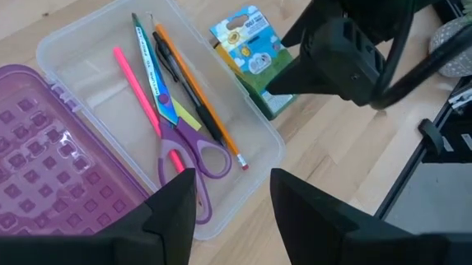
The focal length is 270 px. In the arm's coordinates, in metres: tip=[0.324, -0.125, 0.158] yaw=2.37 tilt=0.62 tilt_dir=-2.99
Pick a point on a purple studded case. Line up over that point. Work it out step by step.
Purple studded case: at (19, 165)
Spot straight below the gripper: (155, 175)
Error right in the picture ≈ -0.112 m
Error up in the picture ≈ 0.009 m
Picture right, in the arm's axes = (cos(yaw), sin(yaw)) = (cos(2.37), sin(2.37)) = (-0.717, 0.697)
Picture up, in the arm's axes = (-sin(yaw), cos(yaw)) = (-0.697, -0.717)
Move = error right × picture right + error up × picture up = -0.112 × (-0.717, 0.697) + 0.009 × (-0.697, -0.717) = (0.074, -0.085) m
New position = tip + move = (0.324, -0.125) + (0.074, -0.085) = (0.398, -0.210) m
Distance to move = √(0.074² + (-0.085)²) = 0.113 m
Lined up already (within 0.02 m)? 0.113 ≥ 0.02, so no
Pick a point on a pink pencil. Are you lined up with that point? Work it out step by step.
Pink pencil: at (136, 88)
Spot straight below the gripper: (155, 175)
Error right in the picture ≈ -0.021 m
Error up in the picture ≈ 0.082 m
Picture right, in the arm's axes = (cos(yaw), sin(yaw)) = (cos(2.37), sin(2.37)) = (-0.717, 0.697)
Picture up, in the arm's axes = (-sin(yaw), cos(yaw)) = (-0.697, -0.717)
Move = error right × picture right + error up × picture up = -0.021 × (-0.717, 0.697) + 0.082 × (-0.697, -0.717) = (-0.042, -0.073) m
New position = tip + move = (0.324, -0.125) + (-0.042, -0.073) = (0.282, -0.198) m
Distance to move = √((-0.042)² + (-0.073)²) = 0.084 m
Lined up (within 0.02 m)? 0.084 ≥ 0.02, so no
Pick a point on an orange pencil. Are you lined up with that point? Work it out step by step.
Orange pencil: at (206, 101)
Spot straight below the gripper: (155, 175)
Error right in the picture ≈ 0.050 m
Error up in the picture ≈ 0.076 m
Picture right, in the arm's axes = (cos(yaw), sin(yaw)) = (cos(2.37), sin(2.37)) = (-0.717, 0.697)
Picture up, in the arm's axes = (-sin(yaw), cos(yaw)) = (-0.697, -0.717)
Move = error right × picture right + error up × picture up = 0.050 × (-0.717, 0.697) + 0.076 × (-0.697, -0.717) = (-0.089, -0.020) m
New position = tip + move = (0.324, -0.125) + (-0.089, -0.020) = (0.235, -0.145) m
Distance to move = √((-0.089)² + (-0.020)²) = 0.091 m
Lined up (within 0.02 m)? 0.091 ≥ 0.02, so no
